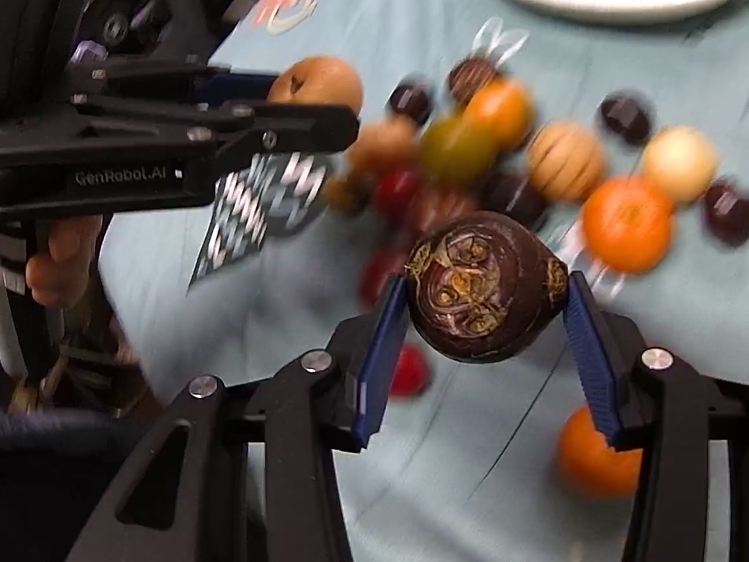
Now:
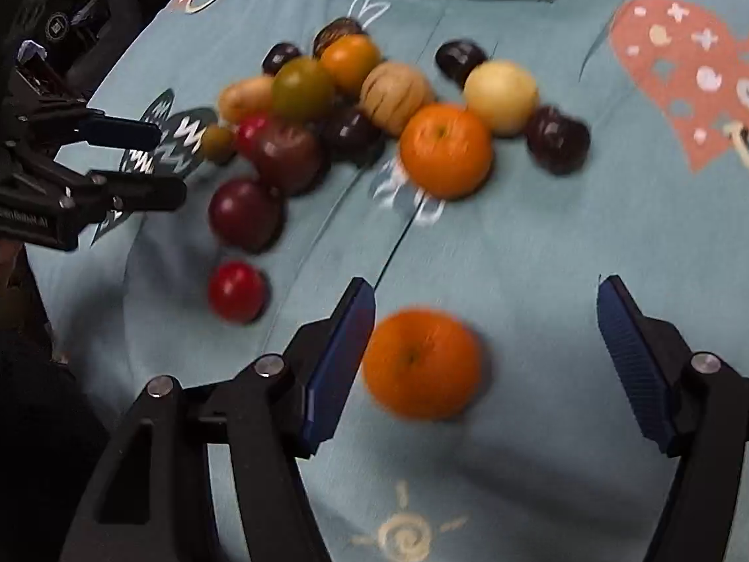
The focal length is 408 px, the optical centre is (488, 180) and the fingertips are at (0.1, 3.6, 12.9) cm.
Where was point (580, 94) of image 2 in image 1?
[743, 158]
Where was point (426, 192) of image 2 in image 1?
[605, 264]
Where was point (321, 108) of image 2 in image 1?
[481, 169]
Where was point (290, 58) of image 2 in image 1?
[423, 98]
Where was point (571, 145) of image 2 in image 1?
[748, 222]
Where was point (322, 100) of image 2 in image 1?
[484, 161]
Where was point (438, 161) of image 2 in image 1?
[631, 242]
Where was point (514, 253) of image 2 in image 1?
[693, 327]
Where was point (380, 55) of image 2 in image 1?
[531, 104]
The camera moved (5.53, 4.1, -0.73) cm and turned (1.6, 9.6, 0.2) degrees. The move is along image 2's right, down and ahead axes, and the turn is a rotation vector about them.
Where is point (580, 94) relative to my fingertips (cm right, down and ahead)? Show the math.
Same point in image 1: (743, 158)
Lens distortion: too large to triangulate
Depth ≈ 22.2 cm
Right of the camera ≈ 5.2 cm
Down from the camera ≈ -4.8 cm
From the fingertips = (right, down, depth) - fingertips = (5.2, -4.8, 22.2) - (0.1, 3.6, 12.9) = (5.1, -8.4, 9.3) cm
Between the fingers? no
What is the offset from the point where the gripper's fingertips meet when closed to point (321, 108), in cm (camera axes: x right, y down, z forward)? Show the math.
Same point in image 1: (481, 169)
Lens distortion: too large to triangulate
Depth ≈ 20.8 cm
Right of the camera ≈ -9.2 cm
Down from the camera ≈ -4.0 cm
From the fingertips = (right, down, depth) - fingertips = (-9.2, -4.0, 20.8) - (0.1, 3.6, 12.9) = (-9.3, -7.6, 7.9) cm
Between the fingers? no
